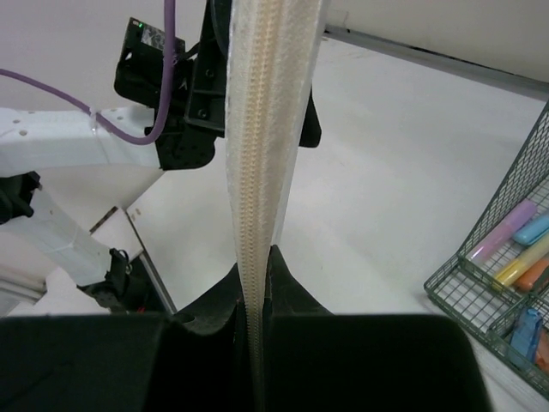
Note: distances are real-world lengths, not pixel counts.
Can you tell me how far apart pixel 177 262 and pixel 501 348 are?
0.57 meters

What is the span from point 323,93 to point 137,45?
1.778ft

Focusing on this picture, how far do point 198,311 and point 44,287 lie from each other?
1000 mm

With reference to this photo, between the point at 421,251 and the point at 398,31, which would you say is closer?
the point at 421,251

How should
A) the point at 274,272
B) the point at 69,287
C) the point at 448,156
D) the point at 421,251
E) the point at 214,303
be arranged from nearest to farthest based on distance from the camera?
the point at 214,303
the point at 274,272
the point at 421,251
the point at 448,156
the point at 69,287

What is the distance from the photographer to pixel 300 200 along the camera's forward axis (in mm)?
648

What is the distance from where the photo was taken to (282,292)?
0.09 meters

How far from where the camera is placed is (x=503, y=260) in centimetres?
44.6

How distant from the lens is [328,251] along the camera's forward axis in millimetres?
570

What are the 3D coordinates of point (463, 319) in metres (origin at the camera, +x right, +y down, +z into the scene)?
(0.243, 0.144, 0.434)

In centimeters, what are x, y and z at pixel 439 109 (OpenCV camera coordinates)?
(30.0, -18.2, 61.7)

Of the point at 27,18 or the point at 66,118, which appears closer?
the point at 66,118

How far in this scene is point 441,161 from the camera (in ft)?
1.85

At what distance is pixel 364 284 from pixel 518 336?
0.656 ft

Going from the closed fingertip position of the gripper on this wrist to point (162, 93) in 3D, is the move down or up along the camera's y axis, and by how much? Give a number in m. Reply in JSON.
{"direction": "up", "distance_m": 0.126}

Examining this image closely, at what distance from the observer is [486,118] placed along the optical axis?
0.57 metres

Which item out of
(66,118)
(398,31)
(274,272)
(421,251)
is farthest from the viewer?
(398,31)

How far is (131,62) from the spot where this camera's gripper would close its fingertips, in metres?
0.26

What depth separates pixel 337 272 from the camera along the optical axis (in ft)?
1.79

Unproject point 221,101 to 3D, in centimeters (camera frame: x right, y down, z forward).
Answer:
(-4.2, -8.3, 26.2)

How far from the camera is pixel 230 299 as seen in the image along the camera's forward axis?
0.09 m

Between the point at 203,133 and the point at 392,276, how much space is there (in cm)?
34.1

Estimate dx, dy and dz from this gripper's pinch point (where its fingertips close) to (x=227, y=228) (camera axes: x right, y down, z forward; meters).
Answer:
(-0.094, 0.022, 0.545)

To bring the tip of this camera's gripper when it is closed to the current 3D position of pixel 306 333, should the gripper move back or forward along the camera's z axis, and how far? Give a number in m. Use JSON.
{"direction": "back", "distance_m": 0.117}

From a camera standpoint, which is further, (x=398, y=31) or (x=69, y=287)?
(x=69, y=287)

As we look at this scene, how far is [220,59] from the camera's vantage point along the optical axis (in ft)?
0.85

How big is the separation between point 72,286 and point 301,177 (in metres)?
0.62
